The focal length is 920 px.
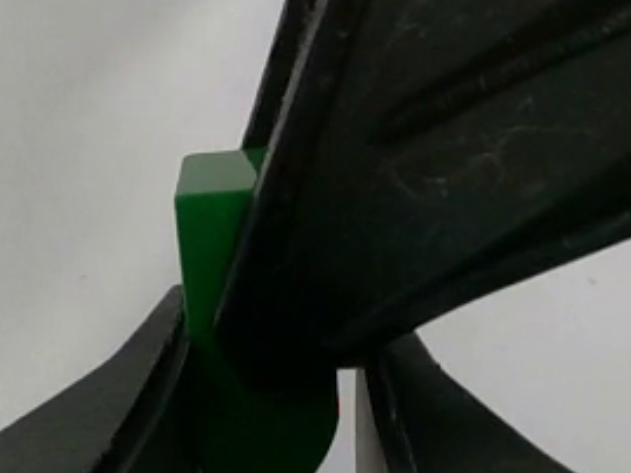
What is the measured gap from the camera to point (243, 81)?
0.398 m

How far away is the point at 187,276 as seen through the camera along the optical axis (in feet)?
0.391

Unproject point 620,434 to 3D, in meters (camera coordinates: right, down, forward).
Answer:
(0.142, 0.092, 0.430)

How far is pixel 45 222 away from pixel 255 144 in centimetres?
23.7

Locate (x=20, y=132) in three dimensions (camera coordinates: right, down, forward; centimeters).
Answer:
(-11.7, -4.1, 36.3)

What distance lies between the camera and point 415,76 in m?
0.103

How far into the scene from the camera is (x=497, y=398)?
0.412m

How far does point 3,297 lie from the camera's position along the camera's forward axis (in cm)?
35.0

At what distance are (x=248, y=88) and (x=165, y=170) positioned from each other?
0.173ft

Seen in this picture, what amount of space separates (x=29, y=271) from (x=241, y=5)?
5.79 inches

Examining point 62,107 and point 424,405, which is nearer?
point 424,405

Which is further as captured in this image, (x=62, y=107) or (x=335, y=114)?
(x=62, y=107)

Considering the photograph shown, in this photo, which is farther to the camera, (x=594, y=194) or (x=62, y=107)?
(x=62, y=107)

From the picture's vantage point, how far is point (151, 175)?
1.239 ft

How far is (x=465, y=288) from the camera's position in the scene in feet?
0.367

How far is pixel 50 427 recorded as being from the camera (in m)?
0.090

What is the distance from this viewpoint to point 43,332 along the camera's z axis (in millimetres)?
353

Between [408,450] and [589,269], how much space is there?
1.240 ft

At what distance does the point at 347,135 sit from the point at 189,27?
12.02 inches

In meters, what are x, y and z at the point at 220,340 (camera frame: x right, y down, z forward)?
(-0.012, 0.013, 0.116)
